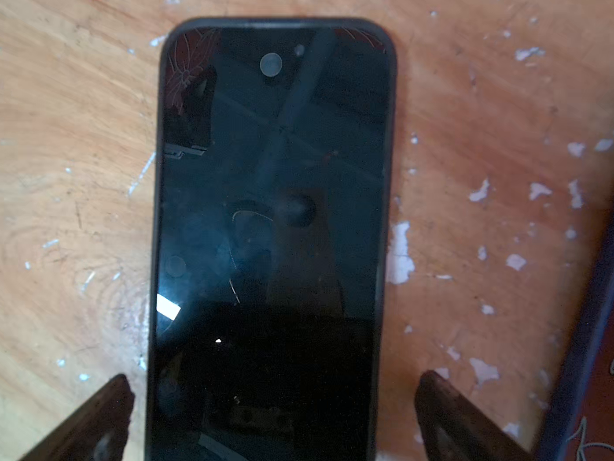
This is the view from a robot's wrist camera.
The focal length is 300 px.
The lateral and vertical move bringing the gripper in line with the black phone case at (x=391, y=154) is 40mm right and 61mm up.
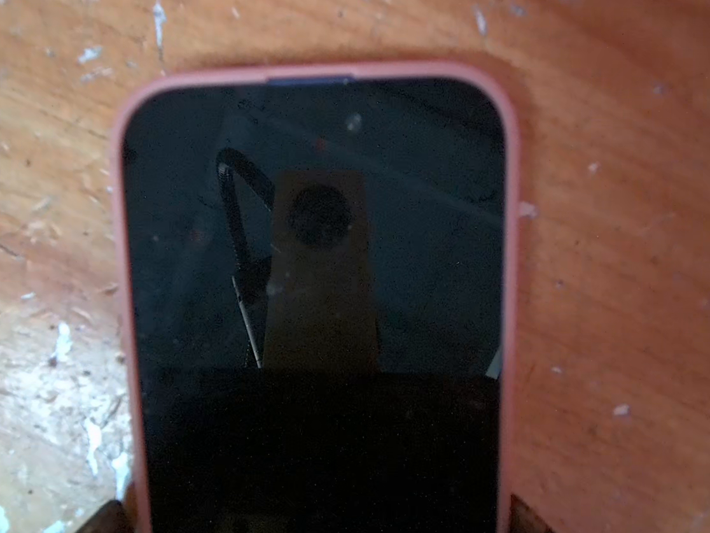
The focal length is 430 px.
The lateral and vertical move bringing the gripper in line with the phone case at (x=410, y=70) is 21mm right and 83mm up.
